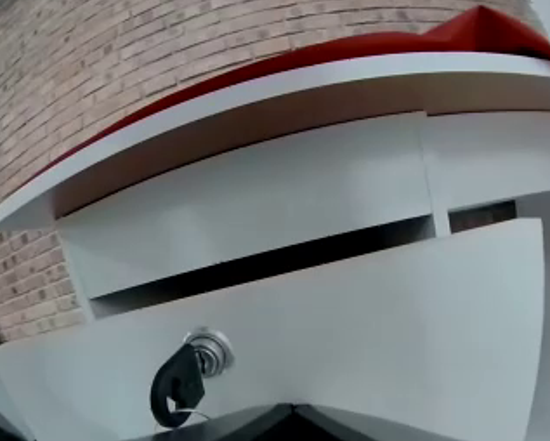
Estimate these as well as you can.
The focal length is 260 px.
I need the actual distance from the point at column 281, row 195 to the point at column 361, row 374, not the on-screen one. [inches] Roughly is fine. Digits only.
5

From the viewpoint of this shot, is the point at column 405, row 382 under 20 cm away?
Yes

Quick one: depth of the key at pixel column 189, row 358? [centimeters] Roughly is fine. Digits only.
9

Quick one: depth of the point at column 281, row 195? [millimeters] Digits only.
199

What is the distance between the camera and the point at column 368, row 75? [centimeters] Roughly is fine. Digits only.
13

